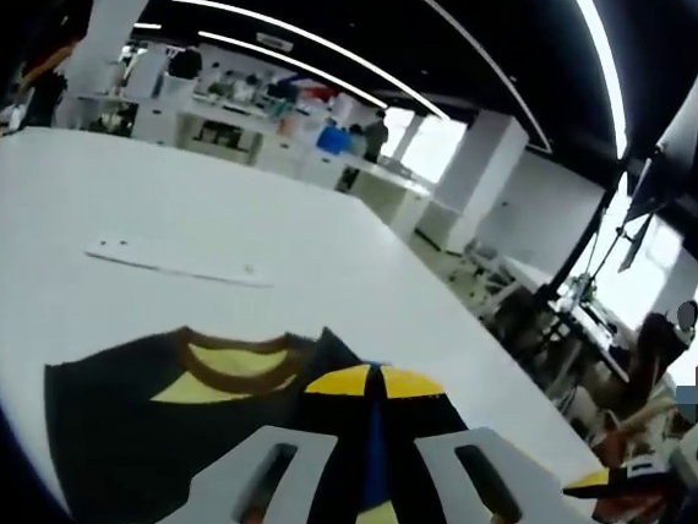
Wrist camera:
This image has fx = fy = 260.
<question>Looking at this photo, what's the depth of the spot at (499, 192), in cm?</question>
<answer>382.0 cm, roughly.</answer>
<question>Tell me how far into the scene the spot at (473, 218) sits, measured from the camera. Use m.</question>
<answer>Close to 3.882 m.</answer>
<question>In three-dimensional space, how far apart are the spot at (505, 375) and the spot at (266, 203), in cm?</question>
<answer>They're about 63.2 cm apart.</answer>
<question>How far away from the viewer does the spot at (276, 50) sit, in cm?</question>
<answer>Estimated at 449.8 cm.</answer>
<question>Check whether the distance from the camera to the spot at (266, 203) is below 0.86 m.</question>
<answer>Yep</answer>
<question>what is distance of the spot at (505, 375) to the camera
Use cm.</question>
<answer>38.6 cm, roughly.</answer>
